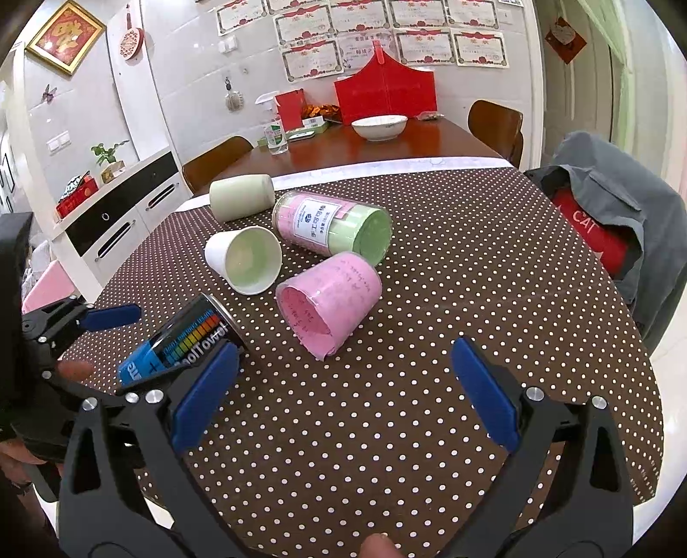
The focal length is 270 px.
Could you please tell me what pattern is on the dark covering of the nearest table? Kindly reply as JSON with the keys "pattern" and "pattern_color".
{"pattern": "polka dots", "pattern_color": "white"}
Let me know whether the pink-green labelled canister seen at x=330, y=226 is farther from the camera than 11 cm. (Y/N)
Y
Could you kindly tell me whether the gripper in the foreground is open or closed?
The gripper in the foreground is open.
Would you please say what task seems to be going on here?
Handling tipped-over cups and cans
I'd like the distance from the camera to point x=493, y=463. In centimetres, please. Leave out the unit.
12.4
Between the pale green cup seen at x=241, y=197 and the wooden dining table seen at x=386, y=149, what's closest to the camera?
pale green cup
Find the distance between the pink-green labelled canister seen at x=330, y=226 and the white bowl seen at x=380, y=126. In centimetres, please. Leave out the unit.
54.0
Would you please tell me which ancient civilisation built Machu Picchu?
Machu Picchu was built by the Inca civilisation.
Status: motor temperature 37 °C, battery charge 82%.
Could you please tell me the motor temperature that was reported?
The reported motor temperature is 37 °C.
